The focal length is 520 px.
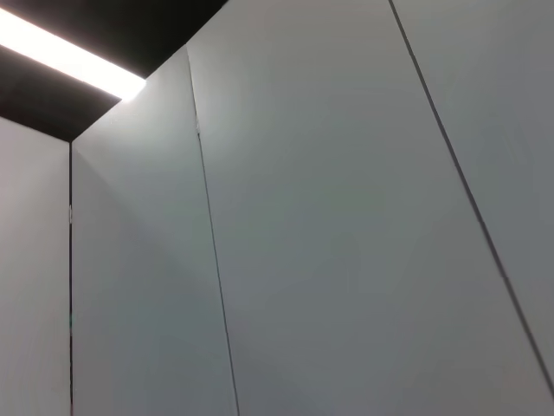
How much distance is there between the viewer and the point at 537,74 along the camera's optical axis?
49.2cm

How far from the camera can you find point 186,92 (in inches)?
35.60

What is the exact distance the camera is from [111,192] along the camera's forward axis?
101.4 centimetres

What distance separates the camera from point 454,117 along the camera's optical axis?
1.773 feet

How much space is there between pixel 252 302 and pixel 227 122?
283 mm

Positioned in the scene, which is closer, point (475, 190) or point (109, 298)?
point (475, 190)

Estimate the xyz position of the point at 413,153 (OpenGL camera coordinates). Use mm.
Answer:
(142, 60, -571)

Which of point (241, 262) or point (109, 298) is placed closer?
point (241, 262)

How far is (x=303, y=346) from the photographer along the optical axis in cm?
62.9

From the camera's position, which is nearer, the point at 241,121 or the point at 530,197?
the point at 530,197

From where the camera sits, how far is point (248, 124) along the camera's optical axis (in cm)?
77.5

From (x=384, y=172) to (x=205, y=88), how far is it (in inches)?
15.70

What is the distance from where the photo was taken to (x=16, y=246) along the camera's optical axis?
97.7 cm

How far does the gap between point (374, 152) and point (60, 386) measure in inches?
27.28

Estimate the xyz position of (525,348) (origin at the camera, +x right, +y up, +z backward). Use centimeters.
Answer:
(20.9, -12.1, -45.8)

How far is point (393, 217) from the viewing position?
1.883 ft

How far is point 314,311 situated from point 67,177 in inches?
28.98
